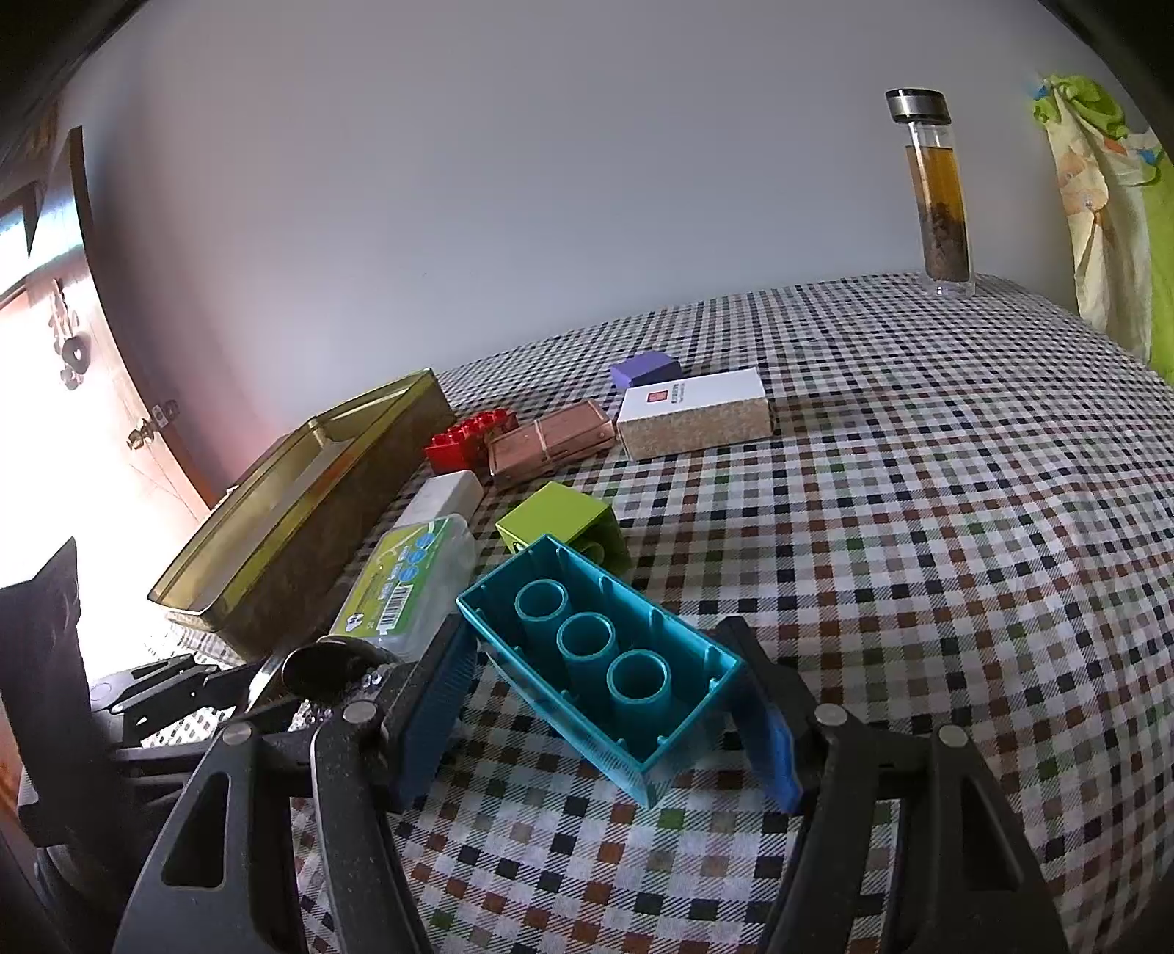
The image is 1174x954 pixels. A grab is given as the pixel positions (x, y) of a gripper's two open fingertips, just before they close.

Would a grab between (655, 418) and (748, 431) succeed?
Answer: No

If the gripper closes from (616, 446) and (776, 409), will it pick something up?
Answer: Yes

